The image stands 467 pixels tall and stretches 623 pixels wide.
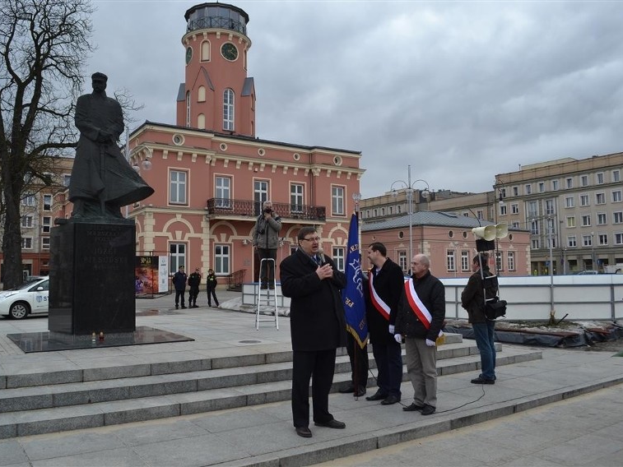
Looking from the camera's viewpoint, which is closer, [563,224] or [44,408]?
[44,408]

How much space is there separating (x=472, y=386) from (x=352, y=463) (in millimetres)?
3495

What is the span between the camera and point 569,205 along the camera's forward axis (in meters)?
75.7

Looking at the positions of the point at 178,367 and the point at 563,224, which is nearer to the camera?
the point at 178,367

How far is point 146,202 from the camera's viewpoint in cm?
3375

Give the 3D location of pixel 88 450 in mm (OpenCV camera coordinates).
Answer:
(-2012, 1956, 4726)

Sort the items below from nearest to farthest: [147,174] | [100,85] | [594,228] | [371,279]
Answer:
[371,279] → [100,85] → [147,174] → [594,228]

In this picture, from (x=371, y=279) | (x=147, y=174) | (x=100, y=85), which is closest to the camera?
(x=371, y=279)

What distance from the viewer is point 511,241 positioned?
54.6 meters

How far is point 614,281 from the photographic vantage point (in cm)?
1661

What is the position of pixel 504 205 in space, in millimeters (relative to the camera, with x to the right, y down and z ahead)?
(27874, -4114, 77388)

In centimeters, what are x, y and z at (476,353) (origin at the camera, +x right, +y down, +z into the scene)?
(315, 228, 1017)

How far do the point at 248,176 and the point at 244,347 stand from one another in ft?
102

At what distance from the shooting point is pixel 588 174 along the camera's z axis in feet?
242

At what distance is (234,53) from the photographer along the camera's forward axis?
42.0m

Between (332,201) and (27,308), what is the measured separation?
27.8 metres

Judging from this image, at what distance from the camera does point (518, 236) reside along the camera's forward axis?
55.5 meters

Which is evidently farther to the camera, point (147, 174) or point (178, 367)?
point (147, 174)

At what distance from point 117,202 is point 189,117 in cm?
3470

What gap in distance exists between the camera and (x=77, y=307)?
793cm

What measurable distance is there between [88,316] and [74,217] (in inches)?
63.3

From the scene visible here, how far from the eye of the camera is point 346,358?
830 cm

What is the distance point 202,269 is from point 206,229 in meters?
2.72
